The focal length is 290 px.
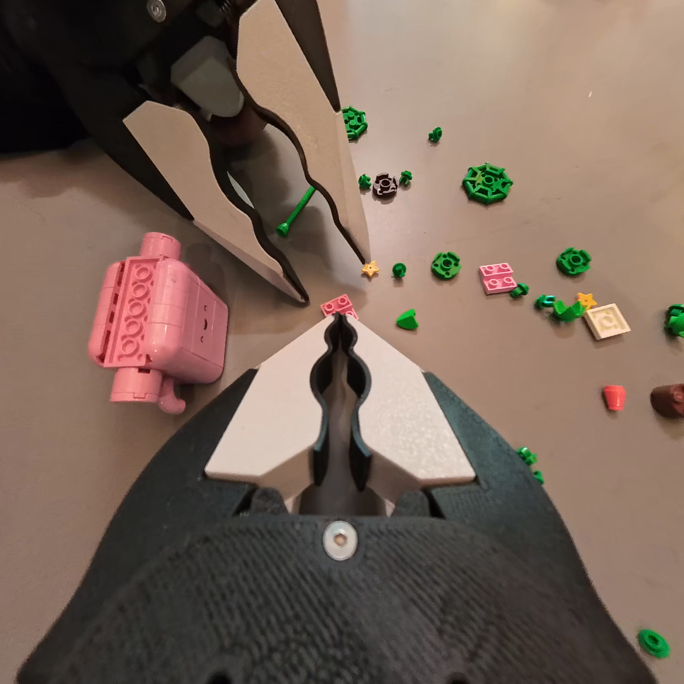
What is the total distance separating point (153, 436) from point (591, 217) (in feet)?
0.913

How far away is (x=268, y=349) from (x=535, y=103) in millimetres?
250

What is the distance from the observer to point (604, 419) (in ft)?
0.461

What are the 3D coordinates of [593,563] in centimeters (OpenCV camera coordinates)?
(10.9, 9.6, 12.4)

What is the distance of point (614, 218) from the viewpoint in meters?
0.173

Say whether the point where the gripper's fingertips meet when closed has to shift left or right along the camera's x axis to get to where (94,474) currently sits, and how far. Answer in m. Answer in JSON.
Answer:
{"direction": "left", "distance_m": 0.122}

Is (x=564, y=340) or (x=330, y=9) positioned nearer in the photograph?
(x=564, y=340)

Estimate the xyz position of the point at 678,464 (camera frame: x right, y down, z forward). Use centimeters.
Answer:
(15.6, 5.7, 13.3)

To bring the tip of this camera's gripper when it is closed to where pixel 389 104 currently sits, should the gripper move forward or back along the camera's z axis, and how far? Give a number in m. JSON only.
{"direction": "forward", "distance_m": 0.054}

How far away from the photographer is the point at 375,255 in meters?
0.172

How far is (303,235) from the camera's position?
178 millimetres

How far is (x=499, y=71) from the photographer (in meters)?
0.212

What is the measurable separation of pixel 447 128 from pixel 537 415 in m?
0.194

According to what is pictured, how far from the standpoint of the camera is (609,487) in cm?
13.2

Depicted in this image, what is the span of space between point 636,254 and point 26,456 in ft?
1.141

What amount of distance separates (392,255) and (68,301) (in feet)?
0.637

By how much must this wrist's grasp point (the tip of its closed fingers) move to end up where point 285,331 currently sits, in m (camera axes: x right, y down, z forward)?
(-0.032, 0.009, 0.008)

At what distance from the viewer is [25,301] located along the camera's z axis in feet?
0.562

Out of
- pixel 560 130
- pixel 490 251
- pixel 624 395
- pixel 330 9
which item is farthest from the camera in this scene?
pixel 330 9

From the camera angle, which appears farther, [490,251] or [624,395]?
[490,251]

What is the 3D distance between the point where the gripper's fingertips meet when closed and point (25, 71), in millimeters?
255

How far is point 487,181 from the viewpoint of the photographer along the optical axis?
0.182 meters

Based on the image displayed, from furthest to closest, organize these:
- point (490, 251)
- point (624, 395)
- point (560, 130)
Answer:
point (560, 130) > point (490, 251) > point (624, 395)

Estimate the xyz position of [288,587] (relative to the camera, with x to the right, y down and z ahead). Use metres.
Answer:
(-0.008, 0.038, 0.044)

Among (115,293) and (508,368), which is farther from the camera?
(508,368)

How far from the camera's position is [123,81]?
106 mm

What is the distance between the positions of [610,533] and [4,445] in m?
0.294
